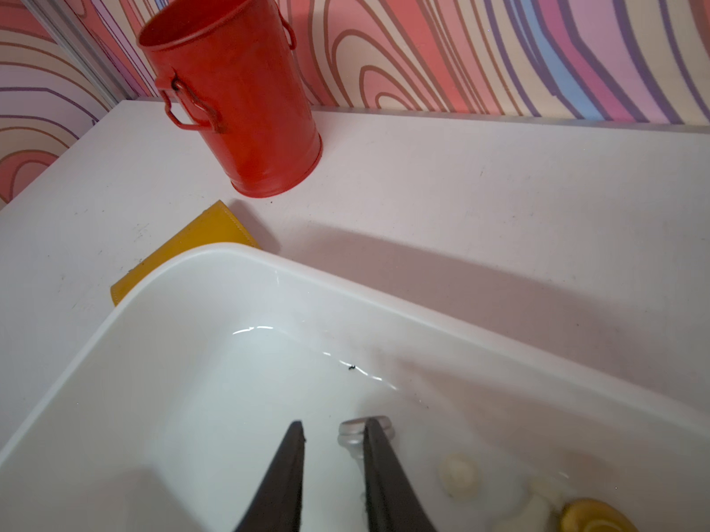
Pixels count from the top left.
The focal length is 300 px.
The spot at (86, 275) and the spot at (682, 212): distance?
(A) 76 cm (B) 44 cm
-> (B)
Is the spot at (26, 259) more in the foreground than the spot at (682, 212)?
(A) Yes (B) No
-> (B)
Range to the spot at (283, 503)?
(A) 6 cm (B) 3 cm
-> (A)
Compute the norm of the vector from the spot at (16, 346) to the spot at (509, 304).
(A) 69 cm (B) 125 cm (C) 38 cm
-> (C)
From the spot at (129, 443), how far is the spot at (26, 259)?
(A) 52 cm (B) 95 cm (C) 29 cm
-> (C)
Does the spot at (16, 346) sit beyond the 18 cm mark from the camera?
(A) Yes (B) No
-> (A)
